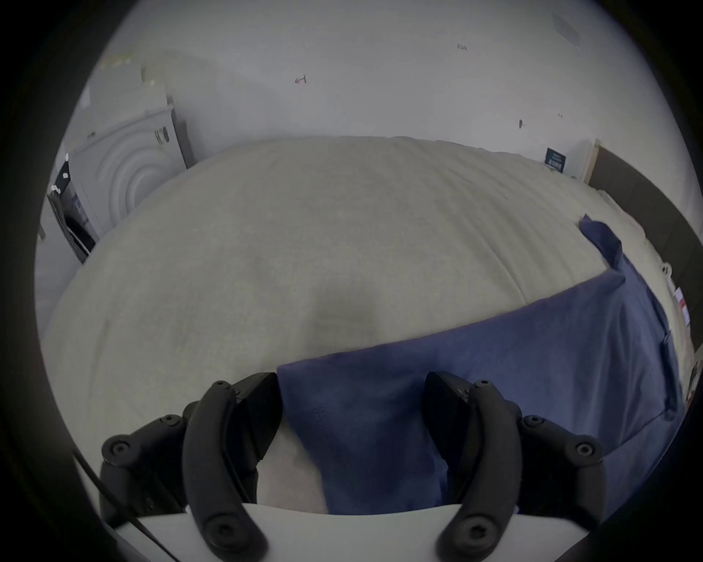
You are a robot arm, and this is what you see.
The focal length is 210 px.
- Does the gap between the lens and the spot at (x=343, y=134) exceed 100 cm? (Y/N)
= N
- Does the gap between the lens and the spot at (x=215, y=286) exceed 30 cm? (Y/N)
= N
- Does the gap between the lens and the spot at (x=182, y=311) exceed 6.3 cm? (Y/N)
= Y
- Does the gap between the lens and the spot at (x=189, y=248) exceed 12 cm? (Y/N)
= Y
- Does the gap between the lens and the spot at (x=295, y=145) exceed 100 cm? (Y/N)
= N
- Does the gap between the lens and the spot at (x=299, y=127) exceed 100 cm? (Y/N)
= N
